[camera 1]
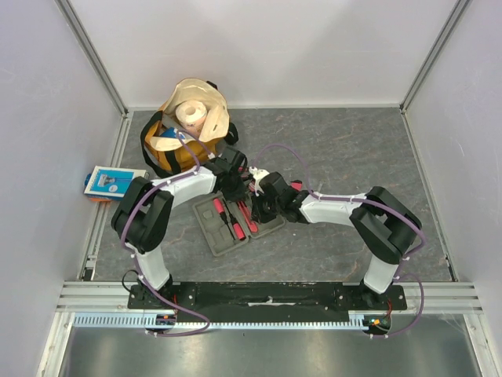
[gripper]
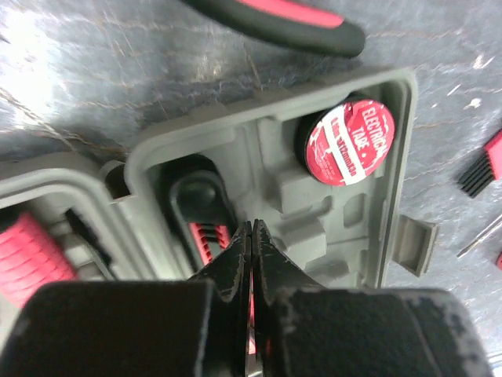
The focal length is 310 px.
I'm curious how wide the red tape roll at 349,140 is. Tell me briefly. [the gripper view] About 4.0 centimetres.
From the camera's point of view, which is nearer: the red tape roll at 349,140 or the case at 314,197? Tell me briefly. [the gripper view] The red tape roll is closer to the camera.
